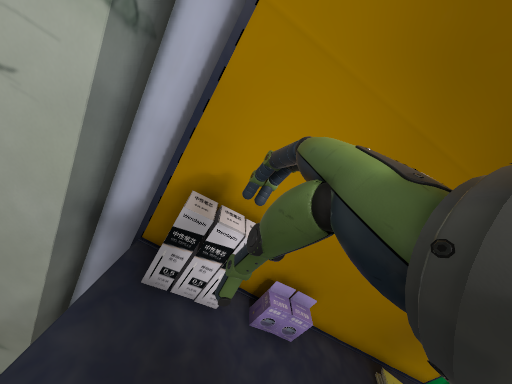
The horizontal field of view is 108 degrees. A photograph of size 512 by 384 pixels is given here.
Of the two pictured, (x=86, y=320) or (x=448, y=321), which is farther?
(x=86, y=320)

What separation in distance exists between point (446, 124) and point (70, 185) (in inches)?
26.01

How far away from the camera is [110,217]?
0.47 meters

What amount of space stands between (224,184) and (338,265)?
0.29 m

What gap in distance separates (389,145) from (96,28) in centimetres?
45.7

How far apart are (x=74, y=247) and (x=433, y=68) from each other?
84.9 cm

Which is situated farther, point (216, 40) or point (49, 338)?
point (216, 40)

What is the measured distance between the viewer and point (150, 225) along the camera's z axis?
15.05 inches

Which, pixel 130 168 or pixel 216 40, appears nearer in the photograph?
pixel 216 40

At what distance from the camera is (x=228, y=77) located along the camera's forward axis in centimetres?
26.8

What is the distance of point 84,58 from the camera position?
270 mm

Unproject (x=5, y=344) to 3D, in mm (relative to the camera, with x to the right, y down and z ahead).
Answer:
(-835, 509, 617)

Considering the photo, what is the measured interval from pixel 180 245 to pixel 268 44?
0.32 metres

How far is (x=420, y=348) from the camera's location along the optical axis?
48.6 centimetres

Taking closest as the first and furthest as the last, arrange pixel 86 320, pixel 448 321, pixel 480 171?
1. pixel 448 321
2. pixel 86 320
3. pixel 480 171

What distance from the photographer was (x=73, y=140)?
12.64 inches

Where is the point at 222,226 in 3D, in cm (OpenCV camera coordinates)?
(-5.1, 5.3, 28.3)

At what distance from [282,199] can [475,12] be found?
0.36 m

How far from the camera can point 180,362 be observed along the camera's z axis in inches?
10.99

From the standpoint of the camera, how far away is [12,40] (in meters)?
0.27

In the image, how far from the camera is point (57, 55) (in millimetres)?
271

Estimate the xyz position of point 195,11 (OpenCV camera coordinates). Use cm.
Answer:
(-9.7, -28.9, 29.6)

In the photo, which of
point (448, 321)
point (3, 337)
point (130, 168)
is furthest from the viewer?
point (3, 337)
